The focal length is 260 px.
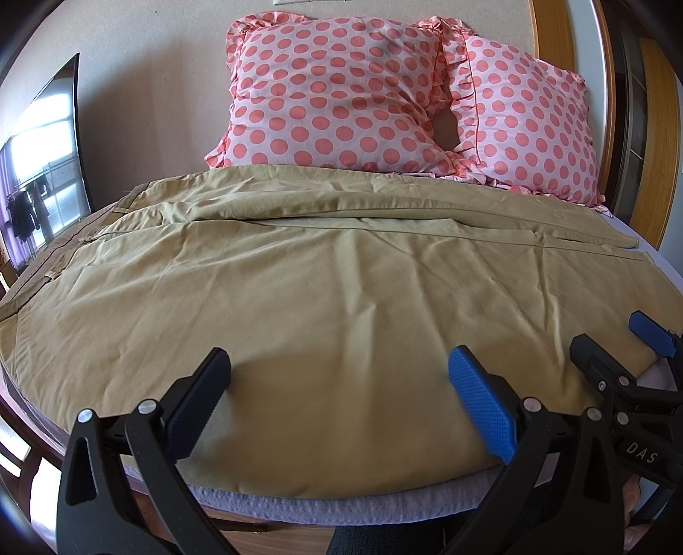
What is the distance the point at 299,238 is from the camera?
22.0cm

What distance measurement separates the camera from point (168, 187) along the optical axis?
0.356 m

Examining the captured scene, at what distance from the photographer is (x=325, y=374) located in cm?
11.1

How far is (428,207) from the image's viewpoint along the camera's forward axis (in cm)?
23.9

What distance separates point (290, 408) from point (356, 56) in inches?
21.54

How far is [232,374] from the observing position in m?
0.109

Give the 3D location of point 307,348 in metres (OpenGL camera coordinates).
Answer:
(-0.016, -0.034, -0.124)

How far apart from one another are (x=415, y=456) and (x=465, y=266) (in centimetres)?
14.6

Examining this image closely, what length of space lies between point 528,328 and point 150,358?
217 millimetres

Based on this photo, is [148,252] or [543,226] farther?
[543,226]

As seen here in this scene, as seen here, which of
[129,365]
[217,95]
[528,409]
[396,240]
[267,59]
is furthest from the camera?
[217,95]

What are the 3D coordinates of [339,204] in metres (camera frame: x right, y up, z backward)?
(-0.001, 0.069, -0.237)

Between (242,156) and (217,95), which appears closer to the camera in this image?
(242,156)

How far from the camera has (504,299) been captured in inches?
5.94

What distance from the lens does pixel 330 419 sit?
3.63 inches

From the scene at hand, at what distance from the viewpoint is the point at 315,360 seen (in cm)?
11.8

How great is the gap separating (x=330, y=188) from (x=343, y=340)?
10.44 inches

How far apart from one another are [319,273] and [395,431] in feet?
0.375

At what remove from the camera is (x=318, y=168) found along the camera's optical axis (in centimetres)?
39.0

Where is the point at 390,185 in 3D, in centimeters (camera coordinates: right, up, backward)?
(7.0, 13.1, -34.6)

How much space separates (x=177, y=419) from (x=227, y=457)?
29 millimetres

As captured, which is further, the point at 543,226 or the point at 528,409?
the point at 543,226

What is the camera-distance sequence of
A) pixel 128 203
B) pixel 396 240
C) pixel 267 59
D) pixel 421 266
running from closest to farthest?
1. pixel 421 266
2. pixel 396 240
3. pixel 128 203
4. pixel 267 59
